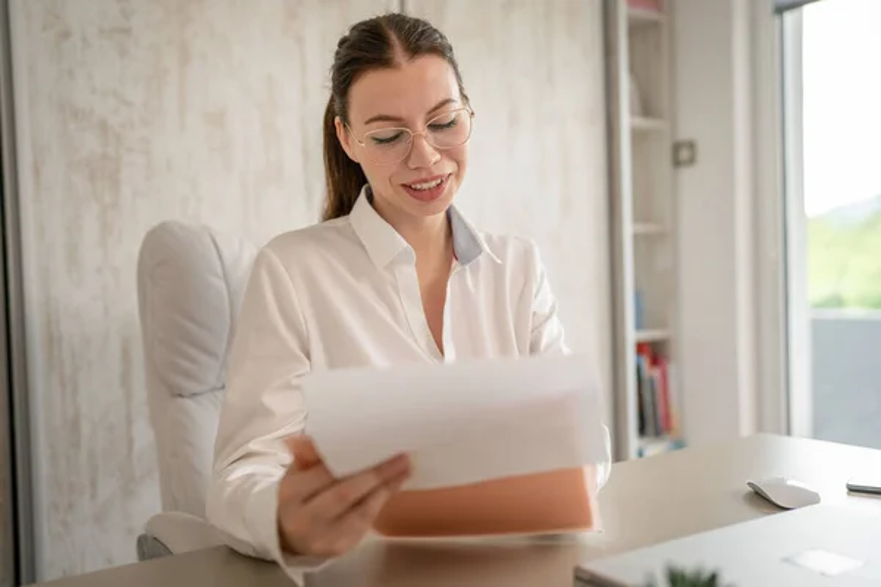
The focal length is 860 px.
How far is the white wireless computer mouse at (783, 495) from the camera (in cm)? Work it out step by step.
Endpoints: (749, 480), (812, 505)
Actual size: about 8.0 cm
Apparent size = sqrt((812 - 749)^2 + (505 - 480)^2) = 68 px
Distance from the camera = focal length * actual size / apparent size = 860 * 8.0 / 68 = 101.2 cm
